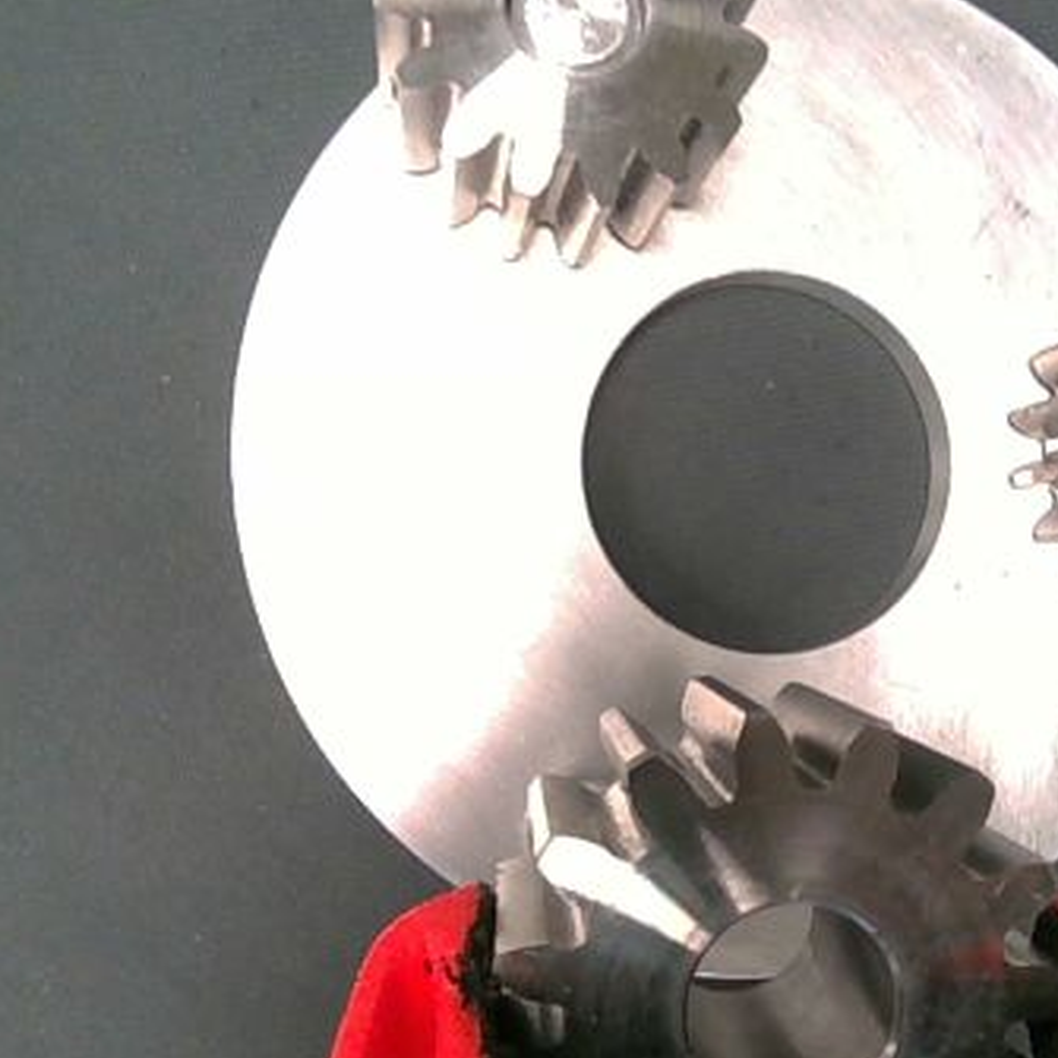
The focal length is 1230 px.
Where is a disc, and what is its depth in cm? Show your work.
Position in the image: (923, 178)
Endpoints: (235, 426), (1033, 391)
Size in pixels = sqrt((1033 - 235)**2 + (426 - 391)**2) = 799 px
Physical size ~ 10.1 cm
Depth = focal length * physical size / size in pixels = 1230 * 10.1 / 799 = 15.5 cm
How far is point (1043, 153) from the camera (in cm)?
15.9
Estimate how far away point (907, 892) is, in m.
0.09
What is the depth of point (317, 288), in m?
0.14
